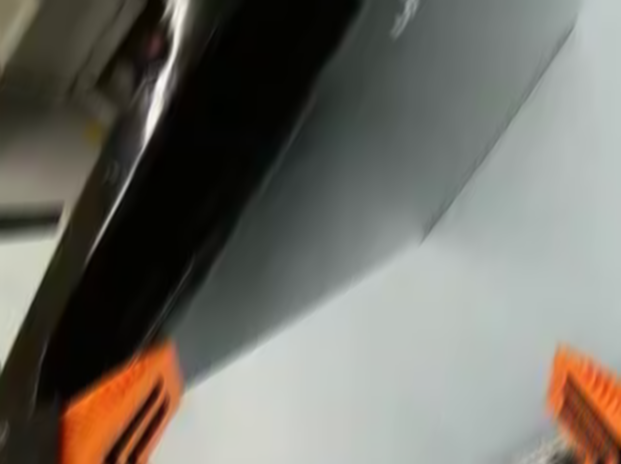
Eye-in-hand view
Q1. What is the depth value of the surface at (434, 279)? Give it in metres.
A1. It's roughly 0.897 m from the lens.

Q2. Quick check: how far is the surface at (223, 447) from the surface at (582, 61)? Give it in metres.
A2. It's about 1.116 m.

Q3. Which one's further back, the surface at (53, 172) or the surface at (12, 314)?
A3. The surface at (12, 314), by depth.

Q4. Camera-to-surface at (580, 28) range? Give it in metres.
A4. 0.769 m or so.

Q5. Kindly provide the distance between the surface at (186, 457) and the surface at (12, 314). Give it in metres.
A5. Estimated: 0.625 m.

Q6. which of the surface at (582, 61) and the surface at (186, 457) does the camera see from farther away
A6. That's the surface at (186, 457).

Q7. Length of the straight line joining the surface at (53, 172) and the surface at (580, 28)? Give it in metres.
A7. I'd say 0.842 m.

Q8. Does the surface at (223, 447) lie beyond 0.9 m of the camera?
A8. Yes

